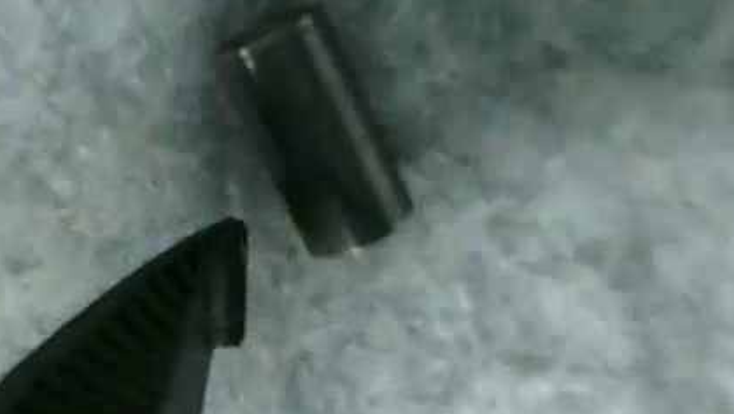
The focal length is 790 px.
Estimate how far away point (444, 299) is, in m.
0.130
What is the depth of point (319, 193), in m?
0.115
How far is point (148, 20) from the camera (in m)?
0.120
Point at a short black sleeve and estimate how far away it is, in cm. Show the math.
Location: (312, 128)
Opposite edges: (259, 20), (365, 245)
Apparent span = √((365 - 259)² + (245 - 20)²) = 249 px
Physical span ≈ 3.7 cm
Depth = focal length × physical span / apparent span = 790 × 3.7 / 249 = 11.7 cm
